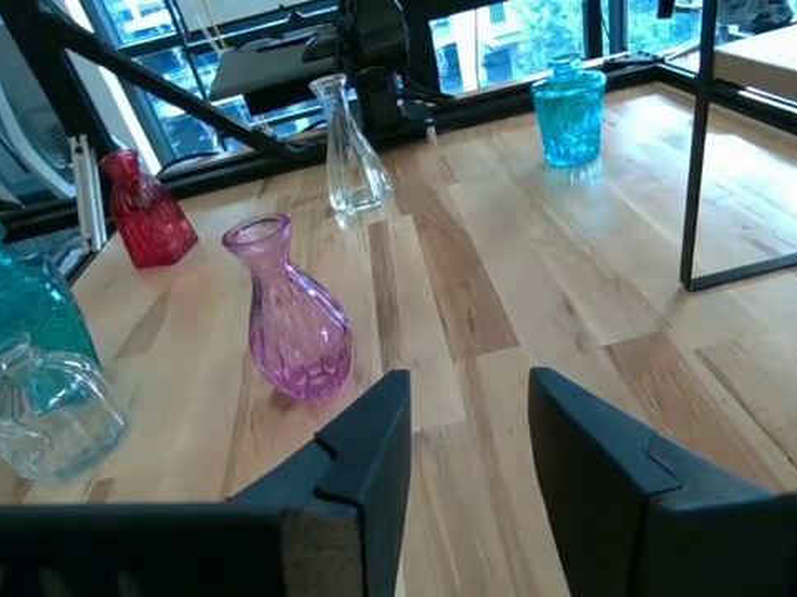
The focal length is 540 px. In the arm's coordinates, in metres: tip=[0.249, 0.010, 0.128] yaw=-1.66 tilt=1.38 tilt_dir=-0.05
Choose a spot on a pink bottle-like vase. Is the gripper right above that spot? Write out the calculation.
Pink bottle-like vase: pixel (291, 312)
Going straight down, the gripper lands: below the picture
Offset right in the picture: about -0.102 m
Offset up in the picture: about 0.171 m
Picture right, in the arm's axes = (cos(yaw), sin(yaw)) = (cos(-1.66), sin(-1.66)) = (-0.089, -0.996)
Picture up, in the arm's axes = (-sin(yaw), cos(yaw)) = (0.996, -0.089)
Move = offset right * picture right + offset up * picture up = -0.102 * (-0.089, -0.996) + 0.171 * (0.996, -0.089) = (0.179, 0.086) m
Target = tip + move = (0.249, 0.010) + (0.179, 0.086) = (0.428, 0.096) m
Length of the move = sqrt(0.179^2 + 0.086^2) = 0.199 m
Lined up (within 0.02 m)? 0.199 >= 0.02, so no
